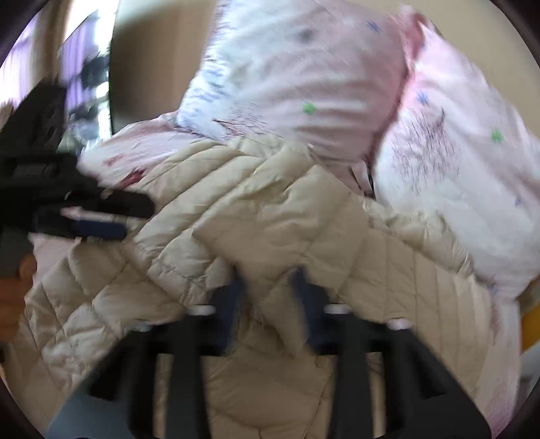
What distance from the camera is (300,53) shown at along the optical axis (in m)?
0.25

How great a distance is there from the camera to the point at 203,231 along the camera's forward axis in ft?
0.47

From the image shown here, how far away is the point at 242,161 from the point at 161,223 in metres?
0.11

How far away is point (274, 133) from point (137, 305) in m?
0.29

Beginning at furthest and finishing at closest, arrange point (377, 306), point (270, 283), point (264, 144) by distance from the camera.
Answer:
point (264, 144) → point (377, 306) → point (270, 283)

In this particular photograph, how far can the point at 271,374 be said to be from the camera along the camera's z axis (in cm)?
11.3

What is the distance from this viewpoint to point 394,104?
0.26 metres

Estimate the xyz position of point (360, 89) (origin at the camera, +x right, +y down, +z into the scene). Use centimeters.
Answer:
(14.3, -20.1, 25.2)

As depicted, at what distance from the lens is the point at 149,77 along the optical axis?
1.671 feet

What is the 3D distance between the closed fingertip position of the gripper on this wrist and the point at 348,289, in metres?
0.09

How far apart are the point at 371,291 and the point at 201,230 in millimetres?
158

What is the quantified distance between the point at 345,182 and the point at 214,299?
292mm

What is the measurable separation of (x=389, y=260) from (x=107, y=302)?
27.7 centimetres

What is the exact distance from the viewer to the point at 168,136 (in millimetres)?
381

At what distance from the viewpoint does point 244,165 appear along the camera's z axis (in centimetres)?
21.2

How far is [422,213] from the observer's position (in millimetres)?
254

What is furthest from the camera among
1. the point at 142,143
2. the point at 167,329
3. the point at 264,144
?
the point at 142,143

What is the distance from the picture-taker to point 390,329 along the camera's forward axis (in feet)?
0.20

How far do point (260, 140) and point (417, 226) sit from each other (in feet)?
0.85

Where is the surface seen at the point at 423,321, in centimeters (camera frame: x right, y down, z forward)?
(16.2, 10.6, 15.1)

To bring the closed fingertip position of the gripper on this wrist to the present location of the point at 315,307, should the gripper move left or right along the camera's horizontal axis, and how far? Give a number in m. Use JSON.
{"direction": "right", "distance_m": 0.019}

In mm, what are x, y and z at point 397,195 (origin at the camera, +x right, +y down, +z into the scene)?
(206, -39, 283)

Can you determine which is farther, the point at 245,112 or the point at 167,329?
the point at 245,112

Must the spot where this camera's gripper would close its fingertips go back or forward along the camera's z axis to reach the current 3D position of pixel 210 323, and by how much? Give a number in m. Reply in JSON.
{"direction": "back", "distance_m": 0.055}

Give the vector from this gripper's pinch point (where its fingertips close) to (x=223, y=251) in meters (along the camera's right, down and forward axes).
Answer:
(-0.031, -0.015, 0.007)

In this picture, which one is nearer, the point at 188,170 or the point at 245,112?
the point at 188,170

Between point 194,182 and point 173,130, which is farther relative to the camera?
point 173,130
